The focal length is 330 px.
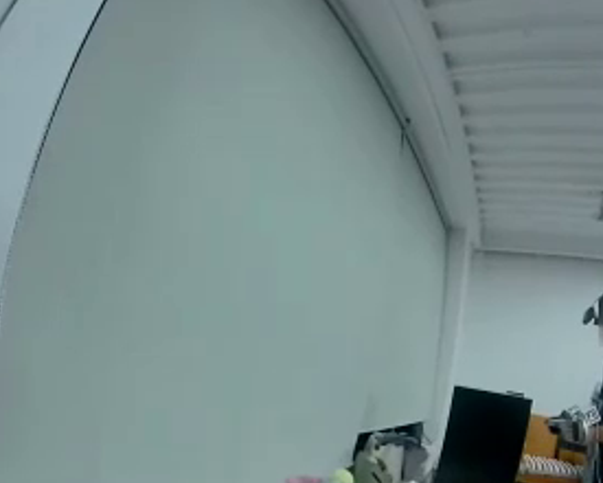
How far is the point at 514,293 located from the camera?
158.05 inches

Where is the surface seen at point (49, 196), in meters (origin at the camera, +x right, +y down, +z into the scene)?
(-0.413, -0.098, 0.469)

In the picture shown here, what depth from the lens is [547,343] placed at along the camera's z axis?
367.9 centimetres

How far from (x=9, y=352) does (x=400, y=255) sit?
2073mm

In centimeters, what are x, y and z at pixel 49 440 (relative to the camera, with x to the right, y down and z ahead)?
(-43.5, 32.6, 39.4)

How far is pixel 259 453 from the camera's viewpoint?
2.936 feet

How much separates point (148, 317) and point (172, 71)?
559 millimetres

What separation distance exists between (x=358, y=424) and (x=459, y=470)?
1.939ft

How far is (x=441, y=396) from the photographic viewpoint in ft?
10.321

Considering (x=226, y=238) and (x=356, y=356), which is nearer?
(x=226, y=238)

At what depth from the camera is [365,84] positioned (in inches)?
69.66

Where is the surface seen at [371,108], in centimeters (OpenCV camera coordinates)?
(38.2, -71.8, 182.6)

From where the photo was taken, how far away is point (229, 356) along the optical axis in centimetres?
81.1

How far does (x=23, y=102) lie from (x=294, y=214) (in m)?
0.873

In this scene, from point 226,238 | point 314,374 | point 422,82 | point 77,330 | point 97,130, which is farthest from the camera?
point 422,82

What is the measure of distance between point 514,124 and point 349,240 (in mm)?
2083

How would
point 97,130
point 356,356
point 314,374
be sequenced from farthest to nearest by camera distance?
point 356,356, point 314,374, point 97,130

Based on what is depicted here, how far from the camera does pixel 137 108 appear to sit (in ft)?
2.078

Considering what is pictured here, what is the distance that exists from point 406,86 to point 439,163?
3.013 ft

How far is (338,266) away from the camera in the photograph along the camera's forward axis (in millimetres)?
1382

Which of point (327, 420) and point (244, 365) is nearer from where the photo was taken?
point (244, 365)

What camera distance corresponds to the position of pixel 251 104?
95.0cm

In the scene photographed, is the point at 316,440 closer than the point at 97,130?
No
